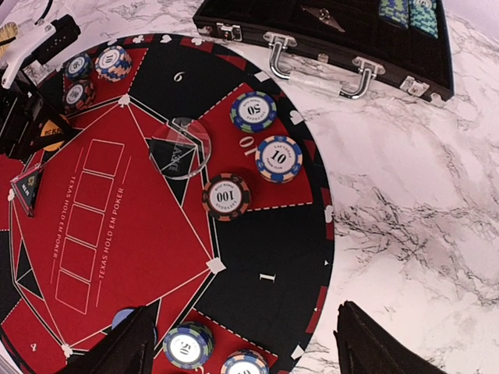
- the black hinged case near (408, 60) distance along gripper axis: 21 centimeters
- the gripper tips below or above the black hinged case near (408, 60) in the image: below
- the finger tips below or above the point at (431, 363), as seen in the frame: above
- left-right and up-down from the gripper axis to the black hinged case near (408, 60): right 18 centimeters / up 11 centimeters
